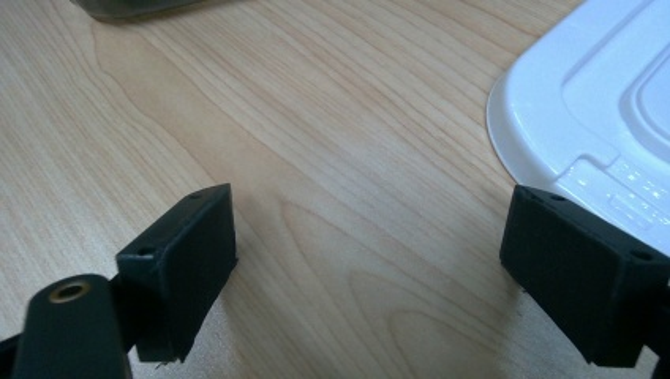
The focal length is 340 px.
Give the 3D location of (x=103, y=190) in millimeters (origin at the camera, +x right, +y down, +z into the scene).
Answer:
(-76, 0, 113)

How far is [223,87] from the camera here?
5.24 inches

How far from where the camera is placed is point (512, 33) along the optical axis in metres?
0.146

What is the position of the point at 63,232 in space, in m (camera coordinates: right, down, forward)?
(-0.084, 0.014, 0.106)

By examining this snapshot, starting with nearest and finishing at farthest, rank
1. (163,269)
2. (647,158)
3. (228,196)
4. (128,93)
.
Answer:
(163,269) < (228,196) < (647,158) < (128,93)

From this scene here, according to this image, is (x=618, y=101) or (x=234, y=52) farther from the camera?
(x=234, y=52)

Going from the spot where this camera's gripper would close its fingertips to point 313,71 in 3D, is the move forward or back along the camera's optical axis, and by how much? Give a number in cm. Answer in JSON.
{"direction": "forward", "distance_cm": 2.4}

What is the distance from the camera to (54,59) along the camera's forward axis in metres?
0.142

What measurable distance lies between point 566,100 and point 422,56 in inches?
2.16

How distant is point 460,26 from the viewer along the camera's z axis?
0.149 meters

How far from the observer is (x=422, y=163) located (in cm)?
11.6

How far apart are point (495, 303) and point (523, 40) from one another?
11.3 cm

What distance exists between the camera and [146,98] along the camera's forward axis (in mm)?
131

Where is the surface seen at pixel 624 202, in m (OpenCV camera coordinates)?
(0.085, 0.004, 0.100)

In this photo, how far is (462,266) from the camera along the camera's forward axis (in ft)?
0.326

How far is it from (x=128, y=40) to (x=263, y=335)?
0.446 feet

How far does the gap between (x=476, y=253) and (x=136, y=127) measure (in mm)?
124

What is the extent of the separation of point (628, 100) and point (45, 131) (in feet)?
0.680

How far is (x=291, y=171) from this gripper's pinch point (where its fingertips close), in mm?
26

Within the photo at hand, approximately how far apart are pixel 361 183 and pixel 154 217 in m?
0.066

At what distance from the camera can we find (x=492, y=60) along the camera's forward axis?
5.45 inches

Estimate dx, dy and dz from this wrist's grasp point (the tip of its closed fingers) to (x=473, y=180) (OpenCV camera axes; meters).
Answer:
(0.037, -0.009, 0.000)

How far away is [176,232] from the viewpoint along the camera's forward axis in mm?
66

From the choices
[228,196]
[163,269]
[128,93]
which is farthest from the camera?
[128,93]

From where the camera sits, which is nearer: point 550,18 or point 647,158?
point 647,158

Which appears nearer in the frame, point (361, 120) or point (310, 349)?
point (310, 349)

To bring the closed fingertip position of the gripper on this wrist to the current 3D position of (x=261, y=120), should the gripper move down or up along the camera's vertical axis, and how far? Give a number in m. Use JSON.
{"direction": "up", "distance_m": 0.031}
